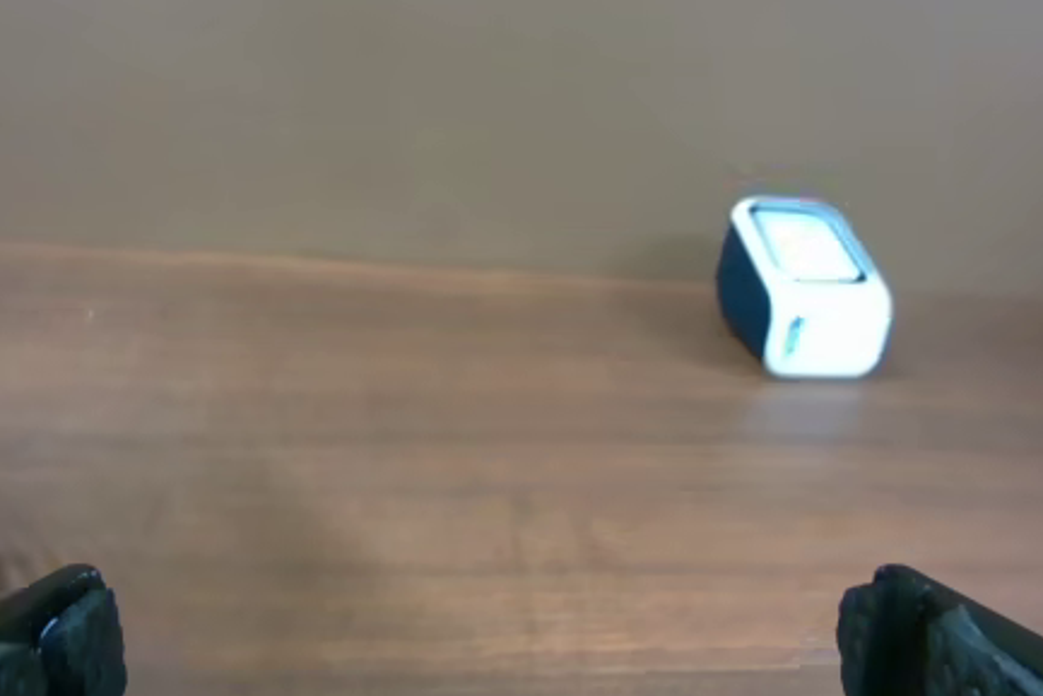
(1) Ignore everything else; how wide is the thing located at (808,287)?
Solution: 12.0 centimeters
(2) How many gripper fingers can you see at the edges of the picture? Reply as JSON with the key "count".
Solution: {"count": 2}
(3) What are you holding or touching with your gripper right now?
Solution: Nothing.
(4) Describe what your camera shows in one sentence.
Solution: A small white and dark blue box-like object with rounded corners sits on a brown wooden surface near a plain greyish wall, with dark gripper fingers at the lower corners of the view.
